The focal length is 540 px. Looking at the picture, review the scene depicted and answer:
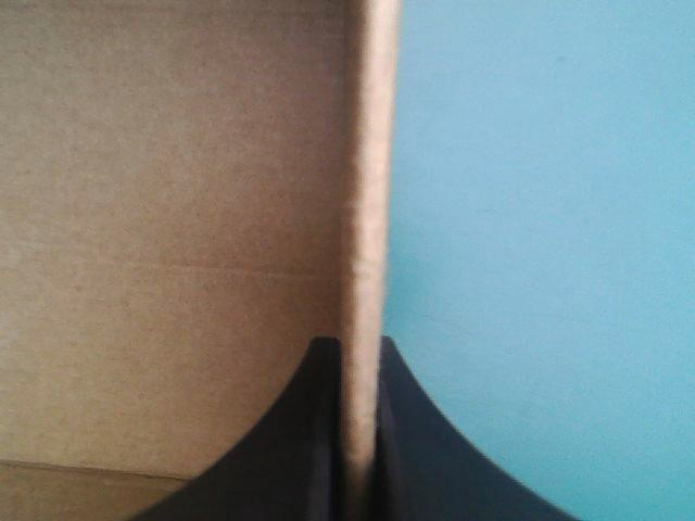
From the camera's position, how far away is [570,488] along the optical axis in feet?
0.771

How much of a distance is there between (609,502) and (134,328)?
0.212 metres

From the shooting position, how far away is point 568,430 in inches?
9.18

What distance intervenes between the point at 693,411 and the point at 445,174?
0.150 metres

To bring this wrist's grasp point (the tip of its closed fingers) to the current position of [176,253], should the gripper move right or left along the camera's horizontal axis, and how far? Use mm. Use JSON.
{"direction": "left", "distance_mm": 53}

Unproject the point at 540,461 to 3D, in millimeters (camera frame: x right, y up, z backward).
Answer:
(84, -98, -234)

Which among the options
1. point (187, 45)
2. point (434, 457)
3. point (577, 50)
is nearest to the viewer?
point (434, 457)

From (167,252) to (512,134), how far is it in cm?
14.0

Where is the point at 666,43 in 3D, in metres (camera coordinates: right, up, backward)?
(0.127, 0.076, -0.214)

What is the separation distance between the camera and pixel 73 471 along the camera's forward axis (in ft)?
0.622

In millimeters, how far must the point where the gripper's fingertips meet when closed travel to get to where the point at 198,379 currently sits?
75

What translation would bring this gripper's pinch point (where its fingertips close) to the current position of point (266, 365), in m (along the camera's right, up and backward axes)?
(-0.027, -0.010, -0.053)

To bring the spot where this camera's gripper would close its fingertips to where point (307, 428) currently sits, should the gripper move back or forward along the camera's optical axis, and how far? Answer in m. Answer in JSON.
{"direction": "back", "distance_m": 0.041}

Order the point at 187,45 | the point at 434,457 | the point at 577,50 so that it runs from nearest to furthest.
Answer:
the point at 434,457 → the point at 187,45 → the point at 577,50

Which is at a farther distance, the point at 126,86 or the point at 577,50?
the point at 577,50

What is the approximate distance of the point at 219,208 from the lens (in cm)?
16.1

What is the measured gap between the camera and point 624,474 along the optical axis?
235 millimetres

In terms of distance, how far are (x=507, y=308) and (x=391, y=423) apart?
0.156 metres

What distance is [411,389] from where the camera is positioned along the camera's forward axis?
0.311ft

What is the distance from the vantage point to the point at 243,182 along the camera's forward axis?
159 mm

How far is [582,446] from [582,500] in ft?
0.080

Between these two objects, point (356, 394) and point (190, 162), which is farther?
point (190, 162)

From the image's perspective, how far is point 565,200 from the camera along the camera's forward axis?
221 millimetres

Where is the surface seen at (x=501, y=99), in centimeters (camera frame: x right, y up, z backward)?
(6.2, 5.4, -21.5)

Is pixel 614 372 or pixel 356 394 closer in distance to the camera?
pixel 356 394

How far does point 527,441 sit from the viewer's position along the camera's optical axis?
23.3 centimetres

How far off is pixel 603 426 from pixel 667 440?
0.096 ft
